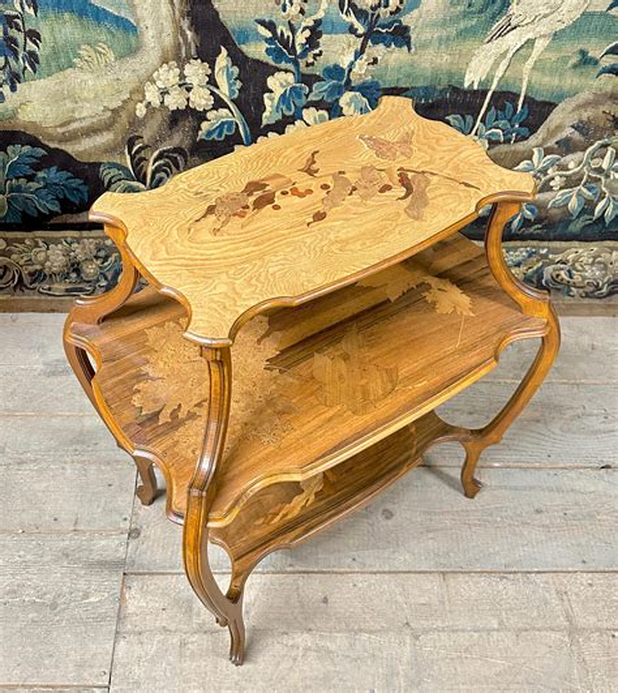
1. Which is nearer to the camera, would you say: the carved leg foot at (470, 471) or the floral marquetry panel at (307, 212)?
the floral marquetry panel
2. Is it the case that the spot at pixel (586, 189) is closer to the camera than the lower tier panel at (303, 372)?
nope
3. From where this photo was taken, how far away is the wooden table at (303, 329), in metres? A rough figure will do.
approx. 2.00 m
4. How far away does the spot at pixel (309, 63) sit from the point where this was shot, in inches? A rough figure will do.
approx. 91 in
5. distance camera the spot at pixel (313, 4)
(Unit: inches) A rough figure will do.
approx. 88 in
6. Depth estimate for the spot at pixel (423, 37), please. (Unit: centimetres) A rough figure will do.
approx. 228 cm
